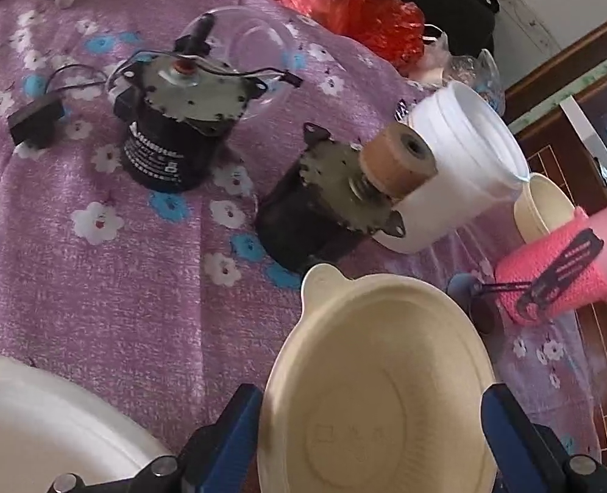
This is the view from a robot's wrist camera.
Range to the spot at (564, 294)?
=> 11 in
Say how far the cream bowl at (375, 428) is from the white jar at (454, 165).
=> 6 in
By how much does the camera's distance to the white jar at (454, 165) exceed its distance to the cream bowl at (375, 428)?
=> 1 in
Compare the depth of the purple flowered cloth at (89, 294) and the spot at (515, 339). Which is farther?
=> The spot at (515, 339)
Am I right that the spot at (387, 452) is closer to the camera than the spot at (558, 94), or not?
=> Yes
